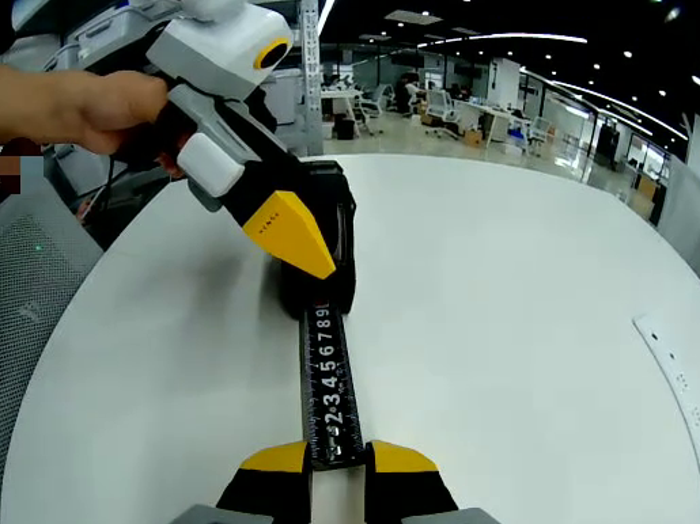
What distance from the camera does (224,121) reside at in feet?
0.478

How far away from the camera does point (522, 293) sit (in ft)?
0.671

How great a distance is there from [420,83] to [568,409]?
6198mm

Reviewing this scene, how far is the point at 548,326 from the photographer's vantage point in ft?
0.575

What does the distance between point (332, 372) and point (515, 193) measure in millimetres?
424

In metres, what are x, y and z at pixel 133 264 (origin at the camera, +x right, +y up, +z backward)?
(-0.228, 0.006, -0.243)

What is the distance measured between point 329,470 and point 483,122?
16.496ft

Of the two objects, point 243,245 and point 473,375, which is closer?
point 473,375

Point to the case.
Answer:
[326, 232]

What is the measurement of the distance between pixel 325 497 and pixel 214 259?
0.213 m

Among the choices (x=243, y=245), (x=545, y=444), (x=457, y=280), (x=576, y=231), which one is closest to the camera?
(x=545, y=444)

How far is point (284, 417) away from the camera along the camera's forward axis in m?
0.127

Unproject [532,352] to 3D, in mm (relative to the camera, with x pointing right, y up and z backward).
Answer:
(123, -56, -158)

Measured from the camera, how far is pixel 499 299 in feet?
0.654

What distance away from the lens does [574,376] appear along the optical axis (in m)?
0.138

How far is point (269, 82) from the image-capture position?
0.951 m

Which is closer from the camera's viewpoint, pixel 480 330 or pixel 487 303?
pixel 480 330

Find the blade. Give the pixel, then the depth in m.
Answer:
(330, 394), 0.119 m

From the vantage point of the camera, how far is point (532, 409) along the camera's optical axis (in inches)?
4.91
